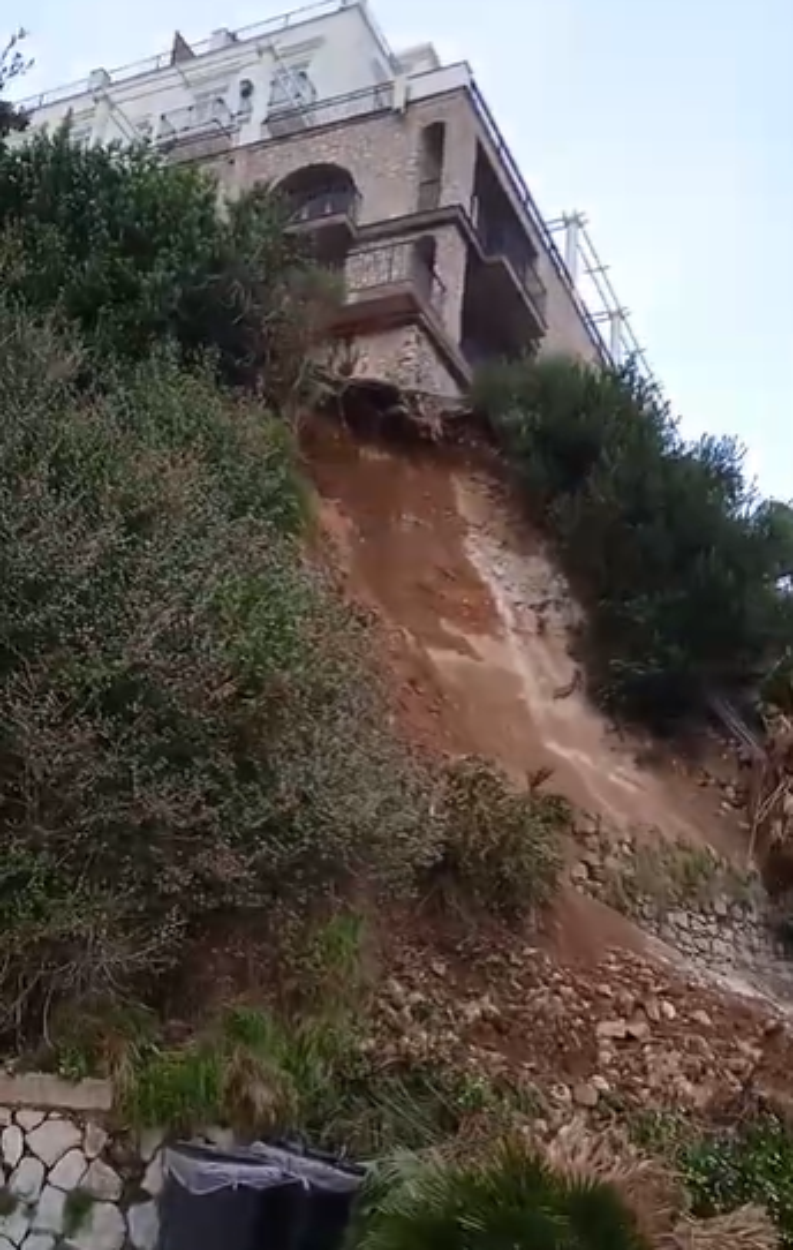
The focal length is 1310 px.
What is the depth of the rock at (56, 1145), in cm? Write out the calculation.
Opposite edges: (33, 1154), (73, 1124)
True span ~ 22.8 cm
Apparent span = sqrt((73 - 33)**2 + (1154 - 1124)**2) = 50 px
Distance from the camera = focal length * true span / apparent span = 1310 * 22.8 / 50 = 597.4 cm
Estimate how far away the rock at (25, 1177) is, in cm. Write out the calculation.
Opposite edges: (35, 1157), (20, 1196)
True span ~ 18.6 cm
Apparent span = sqrt((35 - 20)**2 + (1196 - 1157)**2) = 42 px
Distance from the camera = focal length * true span / apparent span = 1310 * 18.6 / 42 = 580.1 cm
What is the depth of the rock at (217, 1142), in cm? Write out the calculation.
Opposite edges: (198, 1140), (236, 1140)
True span ~ 17.4 cm
Apparent span = 236 - 198 = 38 px
Distance from the camera = focal length * true span / apparent span = 1310 * 17.4 / 38 = 599.8 cm
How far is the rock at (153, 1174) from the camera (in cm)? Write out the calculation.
Opposite edges: (162, 1151), (148, 1194)
True span ~ 20.3 cm
Apparent span = sqrt((162 - 148)**2 + (1194 - 1151)**2) = 45 px
Distance from the camera = focal length * true span / apparent span = 1310 * 20.3 / 45 = 591.0 cm
